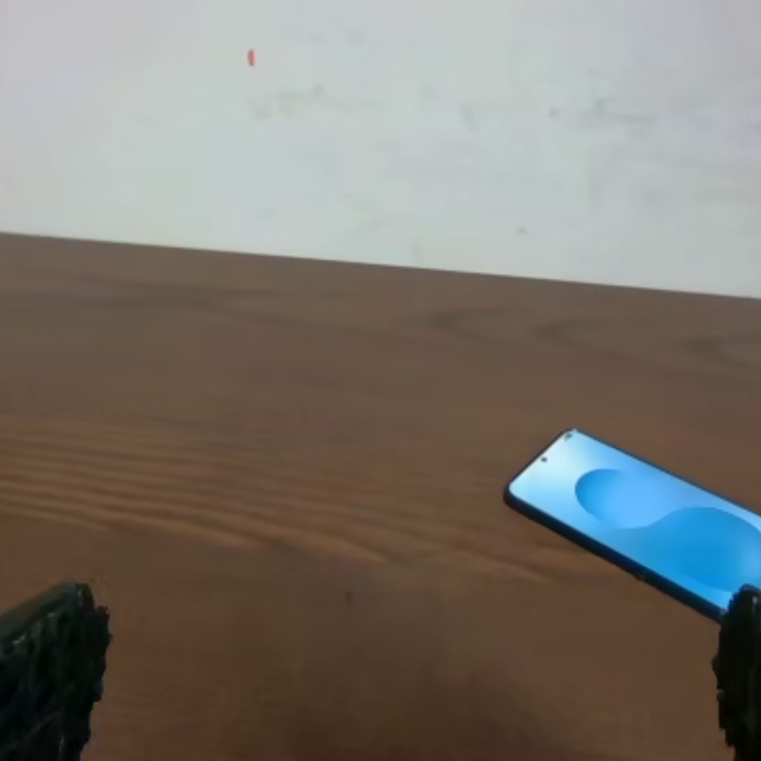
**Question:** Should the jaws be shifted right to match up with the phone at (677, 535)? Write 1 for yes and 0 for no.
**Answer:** 1

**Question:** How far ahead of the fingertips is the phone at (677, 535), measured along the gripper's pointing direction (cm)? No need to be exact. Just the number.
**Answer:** 20

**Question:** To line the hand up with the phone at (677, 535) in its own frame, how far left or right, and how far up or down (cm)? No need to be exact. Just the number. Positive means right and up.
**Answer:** [13, -14]

